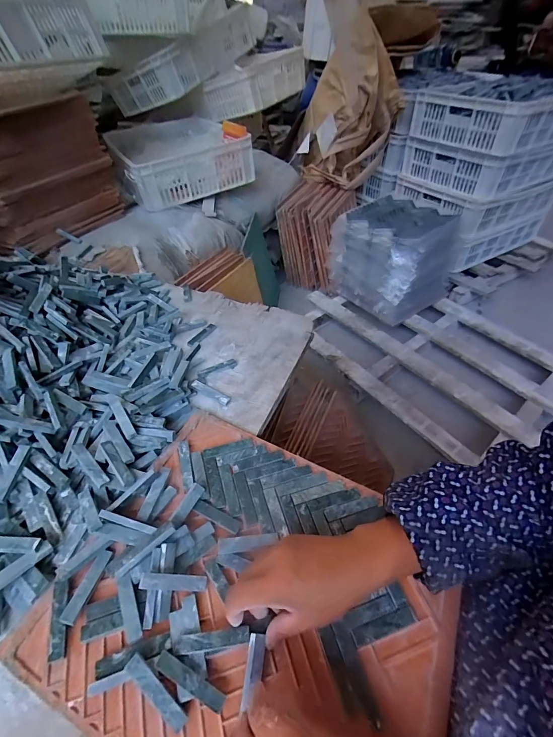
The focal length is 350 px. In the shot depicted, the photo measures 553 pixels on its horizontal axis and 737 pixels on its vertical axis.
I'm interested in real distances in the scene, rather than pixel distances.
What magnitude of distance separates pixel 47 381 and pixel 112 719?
37.7 cm

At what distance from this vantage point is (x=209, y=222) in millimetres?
1138

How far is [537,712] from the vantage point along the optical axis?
0.792ft

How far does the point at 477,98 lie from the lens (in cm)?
113.2

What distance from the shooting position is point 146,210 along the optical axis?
106.6cm

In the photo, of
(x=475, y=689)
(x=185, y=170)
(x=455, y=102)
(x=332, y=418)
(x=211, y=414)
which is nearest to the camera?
(x=475, y=689)

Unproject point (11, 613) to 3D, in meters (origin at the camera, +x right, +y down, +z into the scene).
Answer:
(-0.249, 0.230, 0.330)

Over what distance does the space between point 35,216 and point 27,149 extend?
142mm

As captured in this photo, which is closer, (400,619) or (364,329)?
(400,619)

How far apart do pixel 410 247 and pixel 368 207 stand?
0.305 m

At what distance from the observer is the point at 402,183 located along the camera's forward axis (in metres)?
1.630

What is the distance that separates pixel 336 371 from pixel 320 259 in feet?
1.926

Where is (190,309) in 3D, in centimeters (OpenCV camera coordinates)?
(-16.0, -10.9, 65.6)

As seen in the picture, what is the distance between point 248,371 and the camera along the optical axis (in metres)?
0.547

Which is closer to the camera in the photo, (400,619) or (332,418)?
(400,619)

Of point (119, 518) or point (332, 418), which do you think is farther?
point (332, 418)

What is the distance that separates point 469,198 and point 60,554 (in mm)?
1574

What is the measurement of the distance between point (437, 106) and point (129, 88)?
1126 millimetres

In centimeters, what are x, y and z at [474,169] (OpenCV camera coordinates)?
(70.0, -70.4, 124.6)

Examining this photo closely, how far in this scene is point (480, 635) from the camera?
11.83 inches

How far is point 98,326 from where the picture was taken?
583 mm

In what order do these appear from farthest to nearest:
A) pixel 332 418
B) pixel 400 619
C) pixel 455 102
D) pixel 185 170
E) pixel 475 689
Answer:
1. pixel 455 102
2. pixel 185 170
3. pixel 332 418
4. pixel 400 619
5. pixel 475 689

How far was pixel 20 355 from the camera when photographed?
0.482 m
